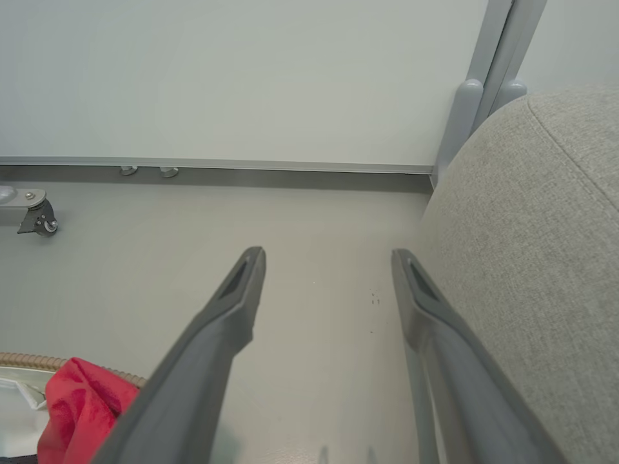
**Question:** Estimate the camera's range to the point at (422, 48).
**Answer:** about 44.3 cm

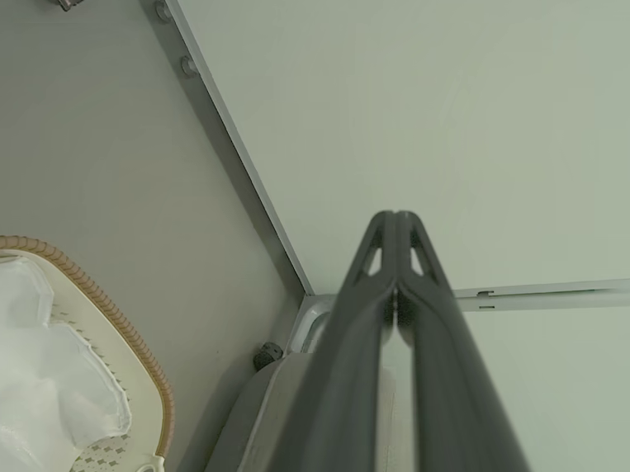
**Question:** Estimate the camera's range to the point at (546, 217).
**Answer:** about 68.4 cm

